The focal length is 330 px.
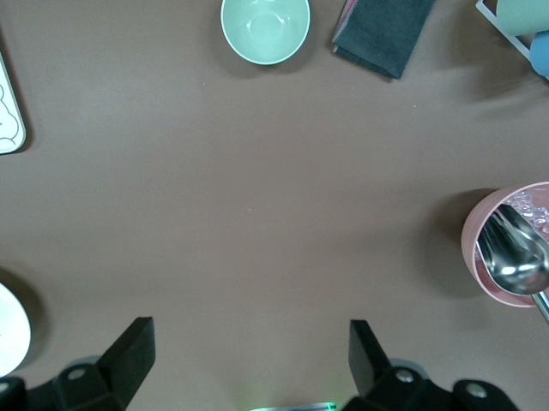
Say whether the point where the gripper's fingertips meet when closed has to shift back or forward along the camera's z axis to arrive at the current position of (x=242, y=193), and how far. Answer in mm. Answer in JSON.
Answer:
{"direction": "forward", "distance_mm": 391}

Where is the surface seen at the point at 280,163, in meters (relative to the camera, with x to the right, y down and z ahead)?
(0.006, -0.072, 0.544)

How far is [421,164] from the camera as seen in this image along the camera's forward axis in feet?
1.80

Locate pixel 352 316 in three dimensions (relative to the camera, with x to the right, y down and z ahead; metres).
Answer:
(0.139, 0.203, 0.612)

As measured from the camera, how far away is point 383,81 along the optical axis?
516 millimetres

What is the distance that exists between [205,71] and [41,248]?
0.42 m

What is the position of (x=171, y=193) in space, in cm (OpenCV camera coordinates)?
(-17.4, -2.2, 55.3)

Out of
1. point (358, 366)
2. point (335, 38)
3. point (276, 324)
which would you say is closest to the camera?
point (358, 366)

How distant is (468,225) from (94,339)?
686 millimetres

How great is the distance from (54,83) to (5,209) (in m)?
0.23

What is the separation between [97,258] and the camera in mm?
578

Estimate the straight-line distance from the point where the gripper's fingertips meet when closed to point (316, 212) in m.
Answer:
0.41

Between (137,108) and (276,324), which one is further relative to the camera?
(276,324)

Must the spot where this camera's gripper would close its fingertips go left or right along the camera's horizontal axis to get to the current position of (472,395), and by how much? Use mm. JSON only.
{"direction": "right", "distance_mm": 66}

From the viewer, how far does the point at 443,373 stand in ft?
2.12

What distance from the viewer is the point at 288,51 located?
0.46 meters

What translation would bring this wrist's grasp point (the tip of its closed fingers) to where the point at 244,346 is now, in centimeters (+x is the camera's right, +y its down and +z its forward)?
(-4.9, 20.4, 46.0)

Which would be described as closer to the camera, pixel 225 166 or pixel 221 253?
pixel 225 166

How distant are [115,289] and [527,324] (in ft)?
2.52

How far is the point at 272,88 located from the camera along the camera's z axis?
0.52m

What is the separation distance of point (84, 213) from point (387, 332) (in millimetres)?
583

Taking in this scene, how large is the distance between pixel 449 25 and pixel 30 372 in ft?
3.13

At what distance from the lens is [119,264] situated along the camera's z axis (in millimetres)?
581

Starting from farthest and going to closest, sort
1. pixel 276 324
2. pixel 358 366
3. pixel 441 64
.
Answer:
pixel 276 324 > pixel 441 64 > pixel 358 366

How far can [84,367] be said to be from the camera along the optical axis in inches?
4.33

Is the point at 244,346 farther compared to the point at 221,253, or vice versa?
the point at 244,346

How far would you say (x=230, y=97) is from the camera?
0.52 m
